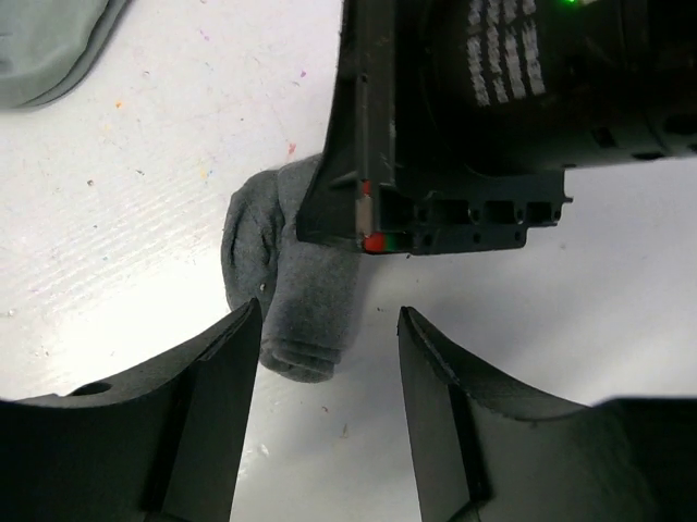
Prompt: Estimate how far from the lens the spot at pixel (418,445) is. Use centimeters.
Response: 10.8 centimeters

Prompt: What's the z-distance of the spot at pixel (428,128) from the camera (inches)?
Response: 4.2 inches

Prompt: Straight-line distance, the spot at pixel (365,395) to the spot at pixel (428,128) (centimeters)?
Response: 14.7 centimeters

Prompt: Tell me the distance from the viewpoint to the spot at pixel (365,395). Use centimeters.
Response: 21.3 centimeters

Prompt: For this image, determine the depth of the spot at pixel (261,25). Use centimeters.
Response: 22.8 centimeters

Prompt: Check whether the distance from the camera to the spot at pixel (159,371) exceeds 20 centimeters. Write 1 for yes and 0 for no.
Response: 0

